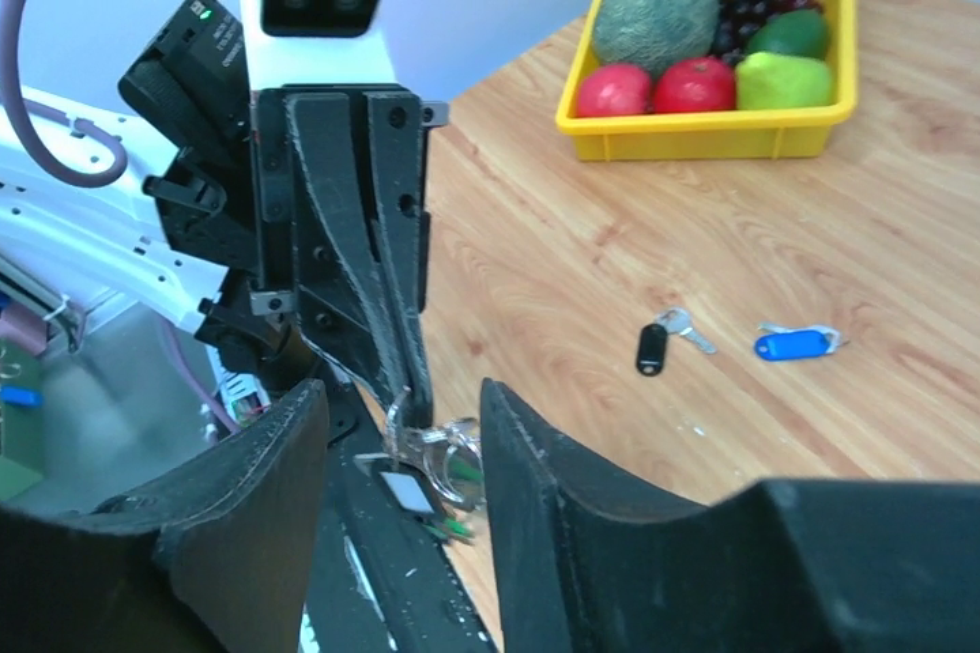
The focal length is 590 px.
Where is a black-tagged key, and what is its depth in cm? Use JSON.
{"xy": [652, 340], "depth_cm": 48.3}
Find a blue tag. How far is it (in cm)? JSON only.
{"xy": [792, 346], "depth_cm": 44.0}
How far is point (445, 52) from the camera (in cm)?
76.8
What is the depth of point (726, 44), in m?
0.591
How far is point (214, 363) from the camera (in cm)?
65.1
